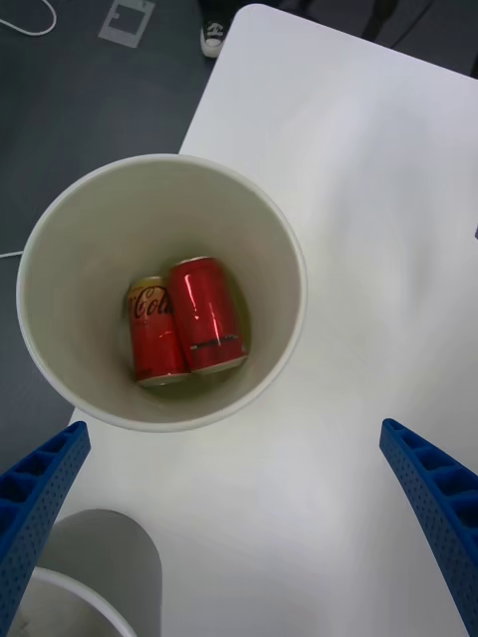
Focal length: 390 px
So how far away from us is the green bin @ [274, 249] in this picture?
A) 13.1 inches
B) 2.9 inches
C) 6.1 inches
A)
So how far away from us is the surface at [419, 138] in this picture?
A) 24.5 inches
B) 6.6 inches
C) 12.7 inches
A)
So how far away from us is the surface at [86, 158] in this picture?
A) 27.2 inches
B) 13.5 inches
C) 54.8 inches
C)
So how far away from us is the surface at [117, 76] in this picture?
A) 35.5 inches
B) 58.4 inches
B)
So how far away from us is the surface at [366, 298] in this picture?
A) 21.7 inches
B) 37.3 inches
A)
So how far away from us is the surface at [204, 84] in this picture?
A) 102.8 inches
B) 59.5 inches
B)
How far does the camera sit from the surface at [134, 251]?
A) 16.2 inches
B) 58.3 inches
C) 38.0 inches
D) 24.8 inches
A)
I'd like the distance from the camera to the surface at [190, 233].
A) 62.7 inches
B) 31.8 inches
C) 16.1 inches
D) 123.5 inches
C)
